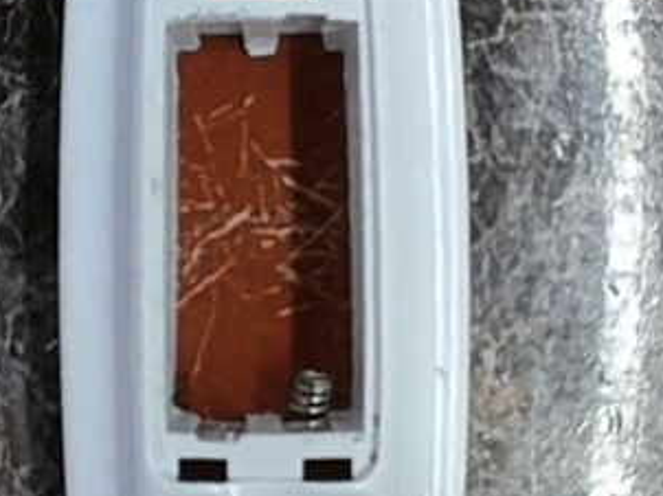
Operator: What's the distance between the spot at (x=58, y=60) and the spot at (x=343, y=367), in centimeters? Return JSON.
Robot: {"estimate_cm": 5.8}
Operator: Depth reading at the spot at (x=95, y=363), in centimeters? Return JSON.
Robot: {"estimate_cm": 7.9}
Operator: The spot at (x=244, y=113) nearer to the lens than the spot at (x=633, y=290)? Return JSON.
Robot: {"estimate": true}
Operator: Find the depth of the spot at (x=58, y=60). Measure in centimeters. Return JSON.
Robot: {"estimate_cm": 9.9}
Operator: Let me know the depth of the spot at (x=14, y=224). Measure in centimeters. Return JSON.
Robot: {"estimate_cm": 9.8}
Operator: Range to the spot at (x=343, y=367), in centimeters? Return JSON.
Robot: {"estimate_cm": 8.5}
